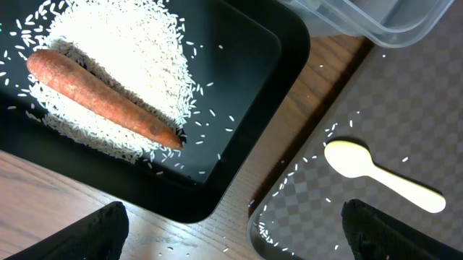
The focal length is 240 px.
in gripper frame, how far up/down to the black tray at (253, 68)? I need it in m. Move the gripper 0.030 meters up.
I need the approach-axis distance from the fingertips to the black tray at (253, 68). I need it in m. About 0.138 meters.
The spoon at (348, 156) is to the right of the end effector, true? Yes
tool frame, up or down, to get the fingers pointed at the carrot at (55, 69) You'd move up.
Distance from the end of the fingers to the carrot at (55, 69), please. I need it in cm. About 16.6 centimeters.
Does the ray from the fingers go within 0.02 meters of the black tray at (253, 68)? No
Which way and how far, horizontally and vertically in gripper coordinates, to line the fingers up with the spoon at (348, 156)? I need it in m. The gripper should go 0.117 meters right and 0.055 meters down.
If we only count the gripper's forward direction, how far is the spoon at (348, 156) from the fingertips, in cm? 13.0 centimeters more.
